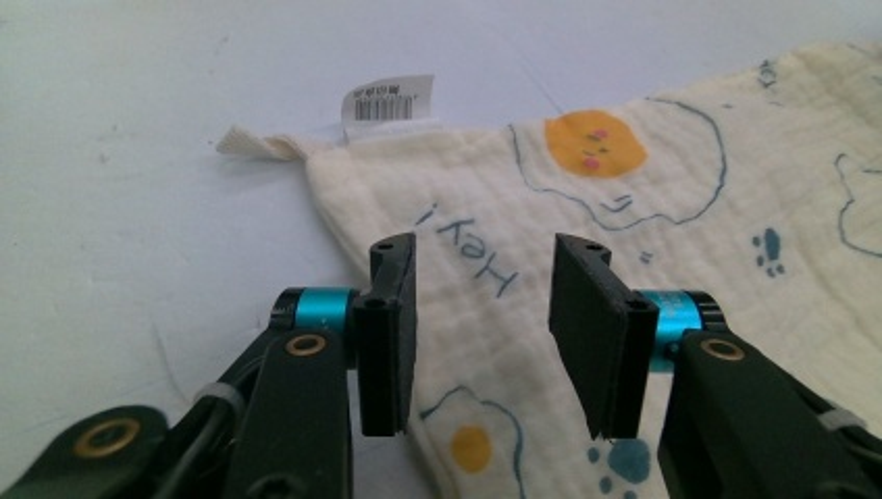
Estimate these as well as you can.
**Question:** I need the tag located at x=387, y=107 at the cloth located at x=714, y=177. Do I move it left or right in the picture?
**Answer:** right

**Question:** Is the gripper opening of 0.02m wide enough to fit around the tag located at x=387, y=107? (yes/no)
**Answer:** no

